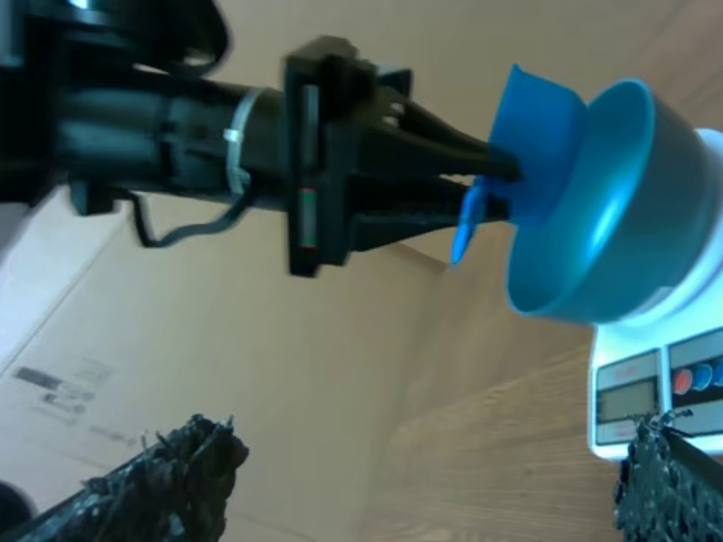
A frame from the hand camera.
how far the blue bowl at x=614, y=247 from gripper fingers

0.200 metres

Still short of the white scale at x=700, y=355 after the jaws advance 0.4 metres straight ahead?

no

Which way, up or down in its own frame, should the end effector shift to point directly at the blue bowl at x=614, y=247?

down

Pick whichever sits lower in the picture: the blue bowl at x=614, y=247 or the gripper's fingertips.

the gripper's fingertips

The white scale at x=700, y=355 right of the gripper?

yes

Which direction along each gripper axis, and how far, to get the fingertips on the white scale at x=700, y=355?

0.148 metres to the right, 0.091 metres down, 0.160 metres forward

